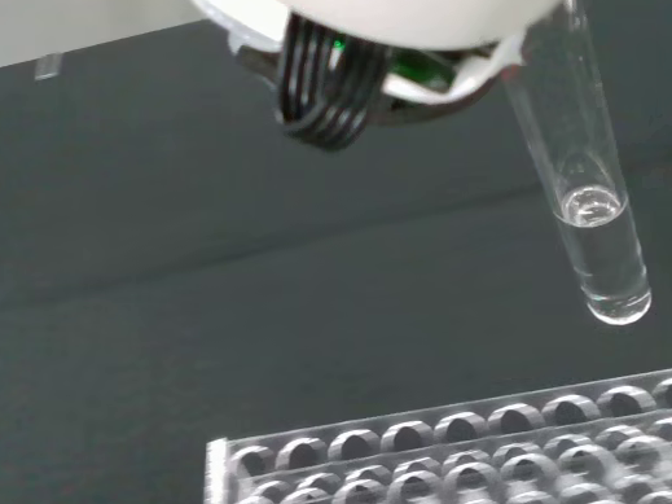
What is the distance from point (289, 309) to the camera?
19.83 inches

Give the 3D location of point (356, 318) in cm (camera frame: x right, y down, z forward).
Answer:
(1.3, 4.1, 48.8)

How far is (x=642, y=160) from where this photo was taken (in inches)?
20.77

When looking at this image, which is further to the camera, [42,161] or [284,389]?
[42,161]

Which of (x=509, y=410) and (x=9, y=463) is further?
(x=9, y=463)

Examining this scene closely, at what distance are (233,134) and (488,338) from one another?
0.952 ft

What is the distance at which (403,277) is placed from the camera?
1.644 feet

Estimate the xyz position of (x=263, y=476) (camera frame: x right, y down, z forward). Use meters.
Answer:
(-0.036, 0.111, 0.393)

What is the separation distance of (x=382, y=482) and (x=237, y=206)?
0.253 meters

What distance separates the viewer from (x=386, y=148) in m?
0.590

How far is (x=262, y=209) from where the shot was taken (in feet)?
1.880

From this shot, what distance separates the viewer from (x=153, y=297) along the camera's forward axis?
536 mm

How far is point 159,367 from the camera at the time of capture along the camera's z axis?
49.4cm

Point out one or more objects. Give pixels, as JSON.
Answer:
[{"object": "tube", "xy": [585, 187]}]

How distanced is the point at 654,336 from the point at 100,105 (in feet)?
1.640

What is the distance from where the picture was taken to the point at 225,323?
1.662 ft

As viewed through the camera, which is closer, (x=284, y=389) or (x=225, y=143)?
(x=284, y=389)

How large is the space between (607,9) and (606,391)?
373 millimetres
